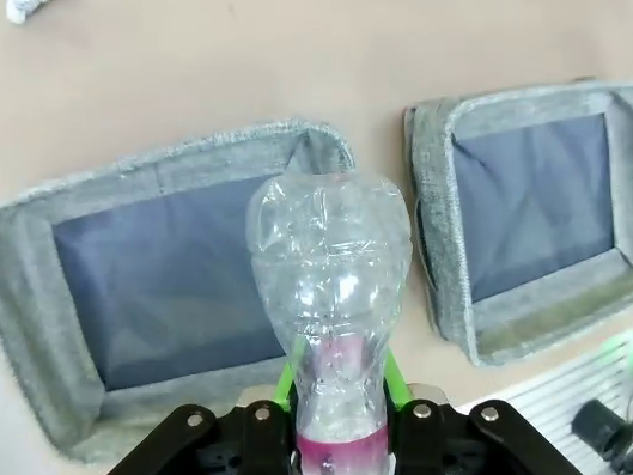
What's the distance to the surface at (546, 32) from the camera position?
37 centimeters
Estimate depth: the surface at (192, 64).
33 centimeters
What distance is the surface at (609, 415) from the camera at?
60 centimeters
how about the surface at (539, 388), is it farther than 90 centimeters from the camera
Nope
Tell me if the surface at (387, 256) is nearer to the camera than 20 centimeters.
Yep
